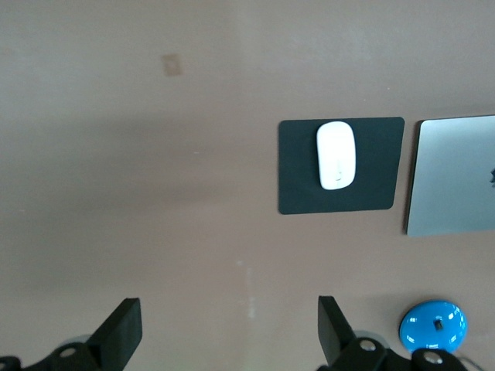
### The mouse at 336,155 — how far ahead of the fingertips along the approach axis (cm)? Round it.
33cm

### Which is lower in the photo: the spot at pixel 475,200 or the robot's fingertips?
the robot's fingertips

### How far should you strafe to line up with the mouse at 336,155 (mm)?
150mm to the right

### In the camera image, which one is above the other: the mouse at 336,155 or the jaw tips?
the mouse at 336,155

